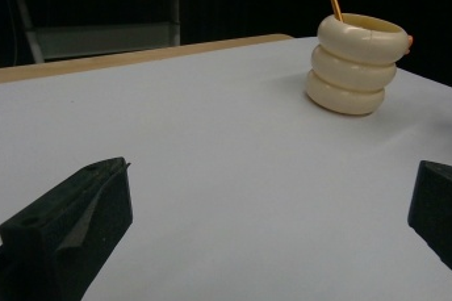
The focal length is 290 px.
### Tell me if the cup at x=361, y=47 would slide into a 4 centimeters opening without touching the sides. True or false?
false

